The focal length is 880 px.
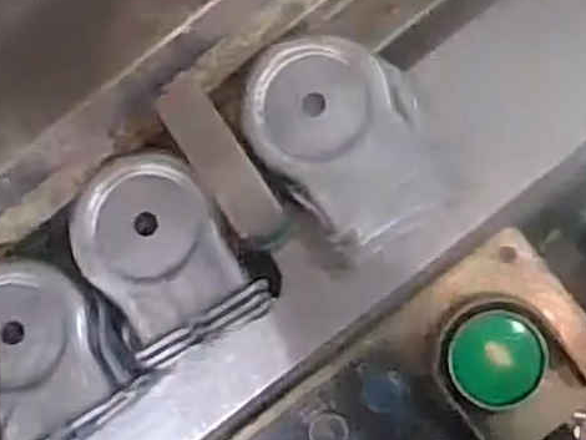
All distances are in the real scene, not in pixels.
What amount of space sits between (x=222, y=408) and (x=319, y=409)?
0.081 m

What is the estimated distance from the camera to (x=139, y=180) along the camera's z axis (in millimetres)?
573

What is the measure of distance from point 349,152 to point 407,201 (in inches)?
1.94

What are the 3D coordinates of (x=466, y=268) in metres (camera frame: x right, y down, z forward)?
(0.131, 0.037, 0.652)

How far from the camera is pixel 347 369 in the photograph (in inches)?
25.68

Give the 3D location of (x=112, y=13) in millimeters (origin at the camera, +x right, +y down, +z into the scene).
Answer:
(-101, -116, 506)

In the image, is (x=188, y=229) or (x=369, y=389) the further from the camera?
(x=369, y=389)

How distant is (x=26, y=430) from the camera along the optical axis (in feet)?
1.816

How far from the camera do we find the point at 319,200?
569 mm

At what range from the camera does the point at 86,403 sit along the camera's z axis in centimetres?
55.7

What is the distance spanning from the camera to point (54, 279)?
22.74 inches

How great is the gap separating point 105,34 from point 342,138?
0.160m

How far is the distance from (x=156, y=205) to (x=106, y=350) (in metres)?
0.107

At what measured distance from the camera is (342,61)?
0.563m

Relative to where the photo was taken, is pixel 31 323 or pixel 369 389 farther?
pixel 369 389

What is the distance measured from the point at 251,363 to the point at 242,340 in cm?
1.7

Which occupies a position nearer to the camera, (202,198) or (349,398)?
(202,198)

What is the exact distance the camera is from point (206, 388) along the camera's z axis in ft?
2.019

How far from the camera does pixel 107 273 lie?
56.9 cm

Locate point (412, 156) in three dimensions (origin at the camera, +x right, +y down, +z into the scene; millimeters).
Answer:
(78, -41, 576)

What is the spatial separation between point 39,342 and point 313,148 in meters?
0.217
